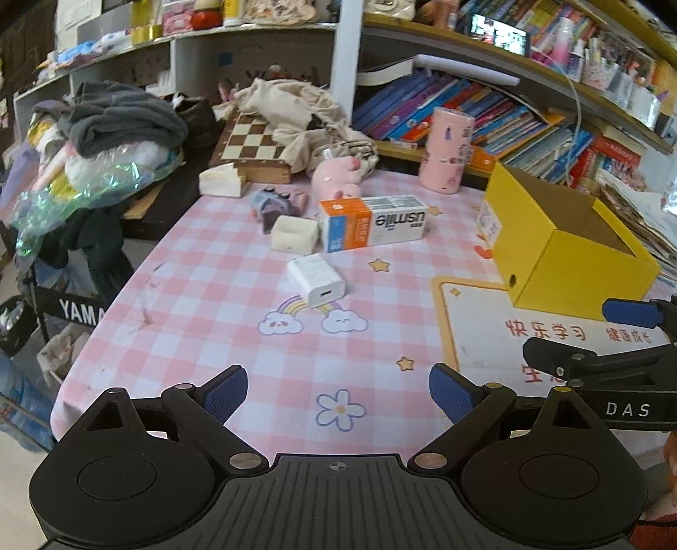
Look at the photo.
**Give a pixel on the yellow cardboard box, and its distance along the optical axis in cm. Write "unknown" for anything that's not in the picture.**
(562, 249), 28.7 centimeters

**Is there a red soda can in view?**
No

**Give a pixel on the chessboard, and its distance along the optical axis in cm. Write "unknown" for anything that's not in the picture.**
(254, 146), 50.4 centimeters

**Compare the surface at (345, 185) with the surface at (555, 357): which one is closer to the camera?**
surface at (555, 357)

